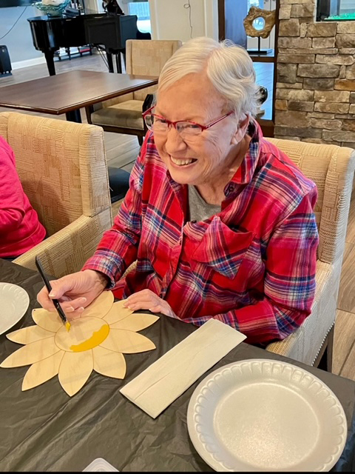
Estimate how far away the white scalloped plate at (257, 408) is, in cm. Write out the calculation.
Endpoints: (186, 415), (345, 415)
Physical size ≈ 24.7 cm
Size in pixels = 345 − 186 = 159 px
Focal length ≈ 450 px
Depth = focal length × physical size / size in pixels = 450 × 24.7 / 159 = 69.9 cm
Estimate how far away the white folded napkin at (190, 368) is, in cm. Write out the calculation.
Endpoints: (134, 405), (227, 324)
Physical size ≈ 22.1 cm
Size in pixels = √((227 − 134)² + (405 − 324)²) = 123 px
Depth = focal length × physical size / size in pixels = 450 × 22.1 / 123 = 80.9 cm
